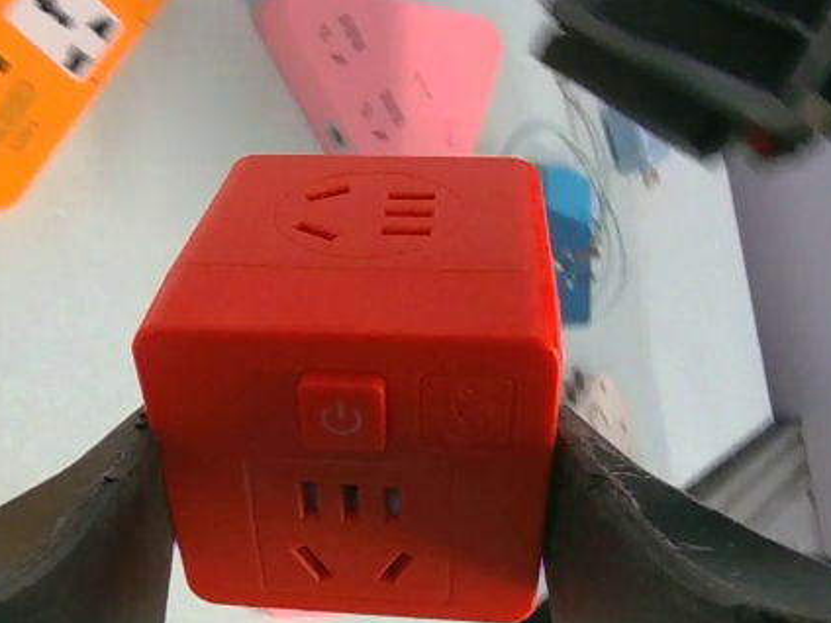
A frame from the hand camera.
Should the red cube adapter go down or up in the frame in order to reach the pink triangular socket block at pixel (391, 61)?

up

Is the red cube adapter less wide than 3 cm?

no

Benchmarked against the red cube adapter, is the pink triangular socket block at pixel (391, 61) farther or closer from the viewer's standpoint?

farther

